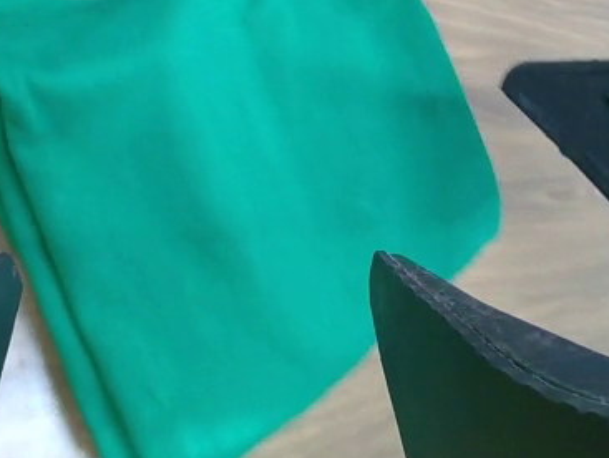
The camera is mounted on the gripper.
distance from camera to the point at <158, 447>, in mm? 249mm
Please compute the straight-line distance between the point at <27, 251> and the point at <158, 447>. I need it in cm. 9.1cm
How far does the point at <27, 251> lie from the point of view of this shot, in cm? 22.5cm
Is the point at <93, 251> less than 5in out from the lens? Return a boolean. False
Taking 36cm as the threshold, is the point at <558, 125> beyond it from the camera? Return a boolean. False
